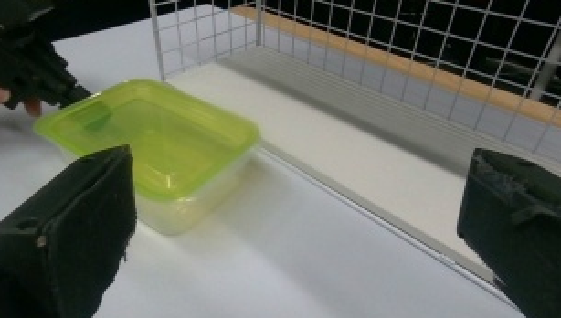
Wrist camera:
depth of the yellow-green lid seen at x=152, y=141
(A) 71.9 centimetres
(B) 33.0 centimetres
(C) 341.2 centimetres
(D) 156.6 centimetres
B
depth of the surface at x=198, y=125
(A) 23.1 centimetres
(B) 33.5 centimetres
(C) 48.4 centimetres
B
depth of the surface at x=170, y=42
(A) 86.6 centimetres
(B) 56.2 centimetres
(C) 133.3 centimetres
B
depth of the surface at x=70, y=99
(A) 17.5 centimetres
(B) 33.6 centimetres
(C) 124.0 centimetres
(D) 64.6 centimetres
B
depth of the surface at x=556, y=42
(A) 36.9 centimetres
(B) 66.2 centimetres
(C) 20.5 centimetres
A
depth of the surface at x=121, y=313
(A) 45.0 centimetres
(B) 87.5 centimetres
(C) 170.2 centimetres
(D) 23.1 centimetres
D
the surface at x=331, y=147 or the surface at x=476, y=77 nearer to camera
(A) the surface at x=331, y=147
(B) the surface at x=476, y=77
A
